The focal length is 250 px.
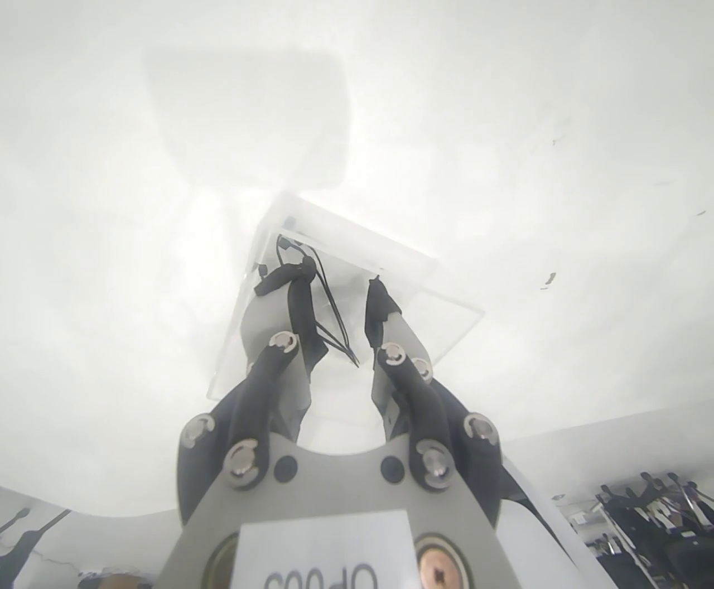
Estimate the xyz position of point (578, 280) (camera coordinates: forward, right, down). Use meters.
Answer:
(0.151, 0.143, -0.007)

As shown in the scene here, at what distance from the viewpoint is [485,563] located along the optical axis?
0.05m

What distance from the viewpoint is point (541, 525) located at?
281 mm

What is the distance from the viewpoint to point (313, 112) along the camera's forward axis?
9.6 cm

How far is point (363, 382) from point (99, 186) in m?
0.18

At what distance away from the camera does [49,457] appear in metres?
0.21

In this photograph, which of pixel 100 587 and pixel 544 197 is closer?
pixel 544 197

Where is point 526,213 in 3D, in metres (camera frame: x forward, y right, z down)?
(0.125, 0.092, -0.040)

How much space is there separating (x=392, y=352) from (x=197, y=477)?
6.6 cm

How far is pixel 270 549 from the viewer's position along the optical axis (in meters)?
0.05

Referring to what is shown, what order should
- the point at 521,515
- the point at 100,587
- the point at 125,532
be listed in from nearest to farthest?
the point at 521,515
the point at 125,532
the point at 100,587

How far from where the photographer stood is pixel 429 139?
104 millimetres

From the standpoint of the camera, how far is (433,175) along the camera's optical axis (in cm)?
11.2

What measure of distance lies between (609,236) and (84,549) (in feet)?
12.89

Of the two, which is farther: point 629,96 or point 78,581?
point 78,581

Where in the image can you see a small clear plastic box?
(390, 263)

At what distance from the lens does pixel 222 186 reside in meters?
0.11

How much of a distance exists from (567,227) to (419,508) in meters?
0.15
